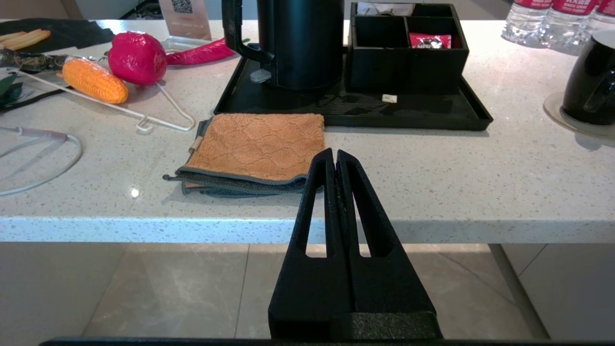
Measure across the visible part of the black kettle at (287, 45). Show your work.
Actual size ≈ 16.6 cm
Opposite edges: (227, 45), (342, 45)
Size in pixels = 342 - 227 = 115 px
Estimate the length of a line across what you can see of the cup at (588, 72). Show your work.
Actual size ≈ 10.2 cm
Opposite edges: (588, 42), (588, 122)
Size in pixels = 122 - 42 = 80 px
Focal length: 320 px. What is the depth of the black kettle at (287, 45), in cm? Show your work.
Distance = focal length × actual size / size in pixels = 320 × 16.6 / 115 = 46.2 cm
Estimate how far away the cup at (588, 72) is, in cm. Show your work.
Distance = focal length × actual size / size in pixels = 320 × 10.2 / 80 = 40.8 cm
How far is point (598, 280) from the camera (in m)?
0.831
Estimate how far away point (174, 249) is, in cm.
129.1
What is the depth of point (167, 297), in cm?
114.9
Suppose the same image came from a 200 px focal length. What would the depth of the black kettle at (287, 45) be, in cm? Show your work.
Distance = focal length × actual size / size in pixels = 200 × 16.6 / 115 = 28.9 cm
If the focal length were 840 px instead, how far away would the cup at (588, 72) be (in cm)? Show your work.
Distance = focal length × actual size / size in pixels = 840 × 10.2 / 80 = 107.1 cm
